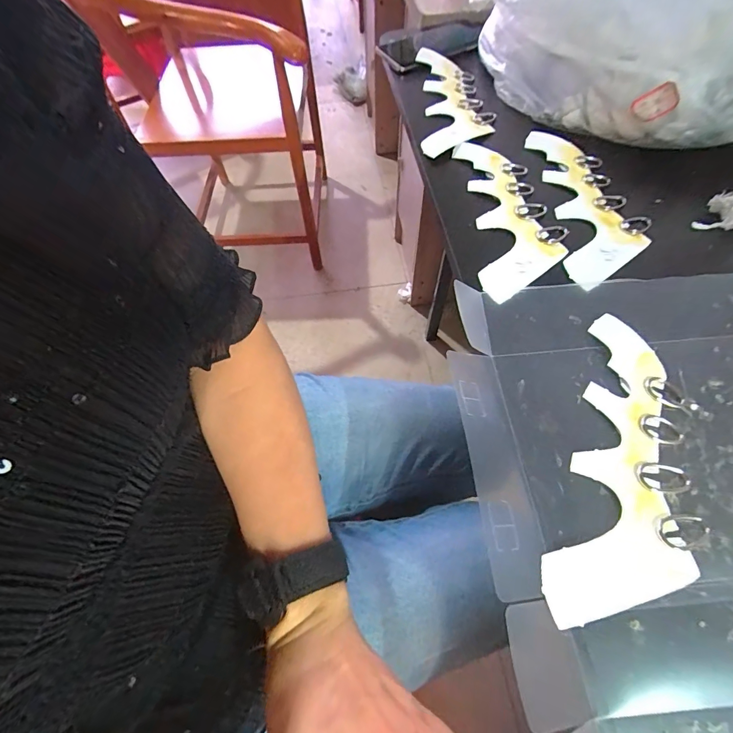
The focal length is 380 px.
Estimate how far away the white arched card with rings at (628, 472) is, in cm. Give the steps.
Edges: (624, 322), (558, 630)
True size ≈ 21.0 cm
Size in pixels = √((624 - 558)² + (630 - 322)²) = 315 px
Distance from the camera = focal length × true size / size in pixels = 380 × 21.0 / 315 = 25.3 cm
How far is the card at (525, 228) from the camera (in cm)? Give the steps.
Edges: (468, 142), (502, 303)
True size ≈ 16.5 cm
Size in pixels = √((502 - 468)² + (303 - 142)²) = 165 px
Distance from the camera = focal length × true size / size in pixels = 380 × 16.5 / 165 = 38.0 cm
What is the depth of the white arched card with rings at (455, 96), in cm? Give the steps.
Edges: (432, 50), (432, 159)
True size ≈ 13.8 cm
Size in pixels = 159 - 50 = 109 px
Distance from the camera = focal length × true size / size in pixels = 380 × 13.8 / 109 = 48.1 cm
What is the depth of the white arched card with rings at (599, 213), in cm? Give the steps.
Edges: (526, 136), (628, 263)
True size ≈ 16.3 cm
Size in pixels = √((628 - 526)² + (263 - 136)²) = 163 px
Distance from the camera = focal length × true size / size in pixels = 380 × 16.3 / 163 = 38.0 cm
